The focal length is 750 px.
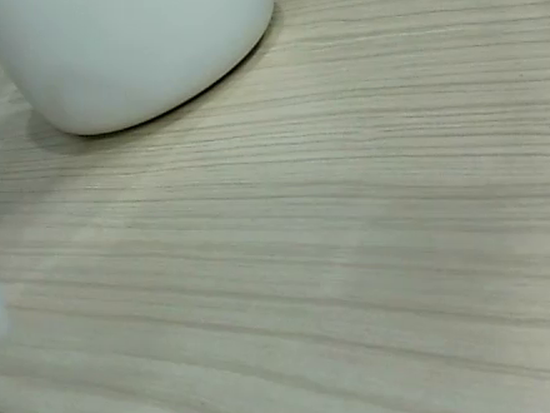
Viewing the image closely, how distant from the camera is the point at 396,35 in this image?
0.174m

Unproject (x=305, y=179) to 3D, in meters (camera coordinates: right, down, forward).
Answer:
(0.006, -0.005, 0.144)

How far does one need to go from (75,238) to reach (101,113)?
3.6cm

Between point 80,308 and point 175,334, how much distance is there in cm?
2.8

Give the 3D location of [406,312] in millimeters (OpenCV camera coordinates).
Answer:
(19, 16, 108)

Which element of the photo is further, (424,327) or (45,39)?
(45,39)

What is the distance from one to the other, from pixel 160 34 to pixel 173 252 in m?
0.057

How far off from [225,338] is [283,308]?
11 mm

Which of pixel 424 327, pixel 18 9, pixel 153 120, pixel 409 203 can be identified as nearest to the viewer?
pixel 424 327

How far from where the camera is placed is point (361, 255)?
0.121 metres

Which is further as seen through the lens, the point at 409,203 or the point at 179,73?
the point at 179,73

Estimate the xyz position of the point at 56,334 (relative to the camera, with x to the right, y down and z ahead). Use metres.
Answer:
(-0.044, 0.025, 0.141)

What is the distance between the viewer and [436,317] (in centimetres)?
10.5

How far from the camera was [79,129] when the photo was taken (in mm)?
193

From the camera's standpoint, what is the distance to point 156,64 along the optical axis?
0.175 metres

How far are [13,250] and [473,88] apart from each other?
0.378 feet

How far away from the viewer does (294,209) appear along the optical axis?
0.138 meters

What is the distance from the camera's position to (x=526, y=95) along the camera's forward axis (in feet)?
0.442

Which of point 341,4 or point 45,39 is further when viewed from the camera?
point 341,4

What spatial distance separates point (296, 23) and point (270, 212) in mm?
82

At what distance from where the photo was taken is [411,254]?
0.116 m

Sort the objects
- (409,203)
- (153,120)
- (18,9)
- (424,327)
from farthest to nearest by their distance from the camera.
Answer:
(153,120)
(18,9)
(409,203)
(424,327)

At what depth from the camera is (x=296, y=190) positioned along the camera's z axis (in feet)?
0.468
